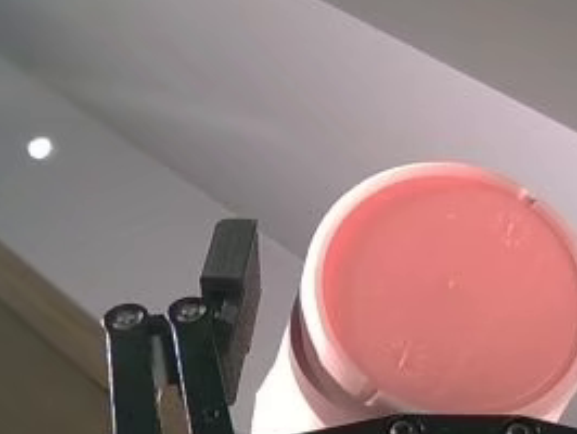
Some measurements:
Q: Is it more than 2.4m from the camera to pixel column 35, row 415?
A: No
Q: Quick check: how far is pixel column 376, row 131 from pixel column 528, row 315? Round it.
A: About 0.73m
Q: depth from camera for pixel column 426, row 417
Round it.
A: About 0.12m
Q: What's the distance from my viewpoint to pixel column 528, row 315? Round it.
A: About 0.15m
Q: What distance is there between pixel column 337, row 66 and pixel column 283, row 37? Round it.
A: About 0.07m
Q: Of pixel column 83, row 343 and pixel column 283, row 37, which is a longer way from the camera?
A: Pixel column 83, row 343
